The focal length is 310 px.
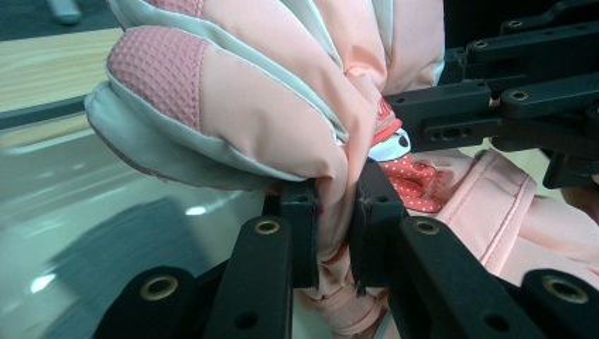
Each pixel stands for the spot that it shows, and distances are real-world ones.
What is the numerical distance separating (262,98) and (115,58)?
0.03 metres

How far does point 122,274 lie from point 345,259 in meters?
0.21

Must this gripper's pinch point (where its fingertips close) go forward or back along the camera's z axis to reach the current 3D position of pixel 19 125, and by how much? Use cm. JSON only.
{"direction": "forward", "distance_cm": 7.8}

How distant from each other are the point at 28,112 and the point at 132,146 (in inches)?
6.90

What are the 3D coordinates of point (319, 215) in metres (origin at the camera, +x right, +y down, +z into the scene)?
(0.006, 0.013, 0.086)

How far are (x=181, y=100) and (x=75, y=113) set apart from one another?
0.19 metres

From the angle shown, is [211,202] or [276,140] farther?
[211,202]

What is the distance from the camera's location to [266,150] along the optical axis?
7.6cm

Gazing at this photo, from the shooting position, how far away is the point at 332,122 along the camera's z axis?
8.5 cm

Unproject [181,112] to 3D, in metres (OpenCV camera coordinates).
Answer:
(-0.026, -0.013, 0.069)

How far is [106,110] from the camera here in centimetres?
7.2

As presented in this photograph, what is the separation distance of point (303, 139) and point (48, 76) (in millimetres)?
341

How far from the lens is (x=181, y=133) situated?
2.80 inches

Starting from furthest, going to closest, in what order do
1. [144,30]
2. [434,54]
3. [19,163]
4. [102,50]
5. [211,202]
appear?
[102,50] > [211,202] > [19,163] > [434,54] > [144,30]

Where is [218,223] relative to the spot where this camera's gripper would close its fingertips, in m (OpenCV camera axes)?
(-0.083, 0.043, 0.167)

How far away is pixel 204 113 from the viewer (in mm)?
70

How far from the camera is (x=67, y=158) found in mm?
235

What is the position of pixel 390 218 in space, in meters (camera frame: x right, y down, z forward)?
(0.022, 0.012, 0.074)

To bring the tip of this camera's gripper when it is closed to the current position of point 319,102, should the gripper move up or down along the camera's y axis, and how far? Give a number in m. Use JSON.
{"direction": "up", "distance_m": 0.025}

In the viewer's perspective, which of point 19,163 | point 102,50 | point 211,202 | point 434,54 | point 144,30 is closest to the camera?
point 144,30

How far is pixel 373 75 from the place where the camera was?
99 mm

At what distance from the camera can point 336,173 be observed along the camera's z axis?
8.3 centimetres

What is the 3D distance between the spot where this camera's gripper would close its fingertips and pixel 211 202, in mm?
198

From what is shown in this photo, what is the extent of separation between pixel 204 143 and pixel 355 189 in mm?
43

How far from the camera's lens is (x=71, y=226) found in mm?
240

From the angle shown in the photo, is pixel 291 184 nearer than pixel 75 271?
Yes
